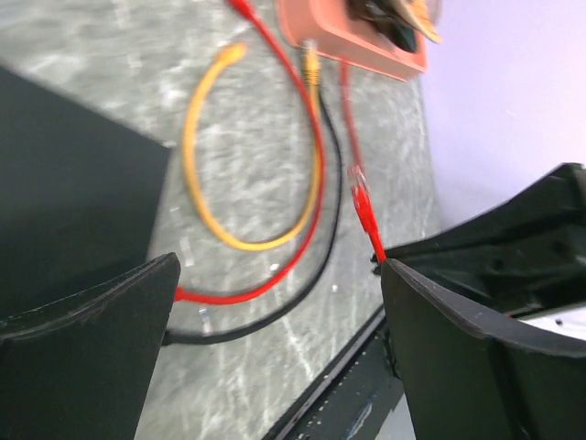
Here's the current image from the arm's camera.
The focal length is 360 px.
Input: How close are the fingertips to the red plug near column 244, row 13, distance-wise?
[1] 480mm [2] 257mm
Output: [2] 257mm
